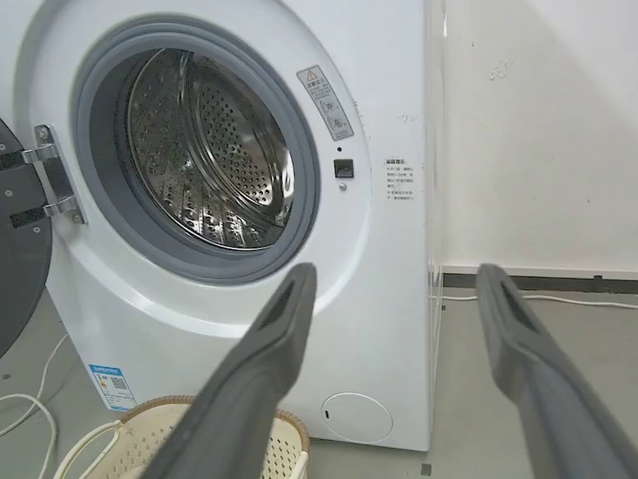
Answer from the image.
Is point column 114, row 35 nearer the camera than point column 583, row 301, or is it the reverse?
Point column 114, row 35
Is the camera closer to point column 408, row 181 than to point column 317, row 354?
Yes
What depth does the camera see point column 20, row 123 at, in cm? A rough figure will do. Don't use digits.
Fifty-nine centimetres
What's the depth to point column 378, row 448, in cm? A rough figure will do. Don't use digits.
Sixty-seven centimetres
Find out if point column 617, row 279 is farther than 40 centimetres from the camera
Yes
